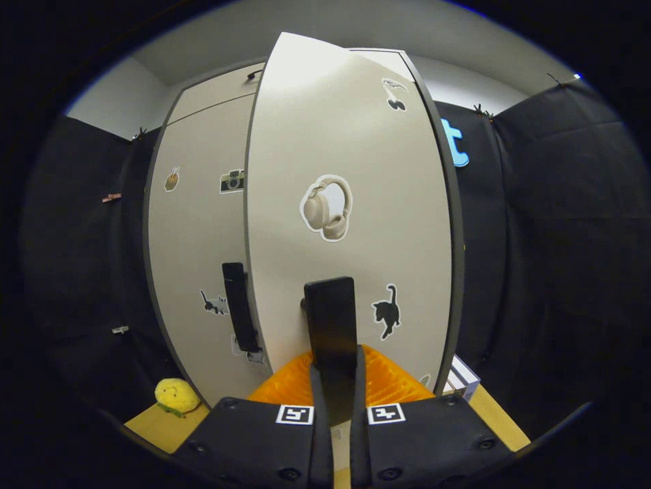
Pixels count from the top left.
Q1. Now find how far the spot at <462, 173> is from the spot at <498, 269>. Report lengths in centimeters.
A1. Around 44.5 cm.

Q2. distance from camera to the spot at <495, 204>? Report lengths in centimeters.
A2. Maybe 56.4 cm.

Q3. What's the depth of the spot at <473, 293> in this frame? Report lengths in centimeters.
A3. Maybe 60.2 cm.

Q4. Compute the depth of the spot at <498, 269> in camera coordinates. Report lengths in centimeters.
A4. Depth: 56.5 cm.

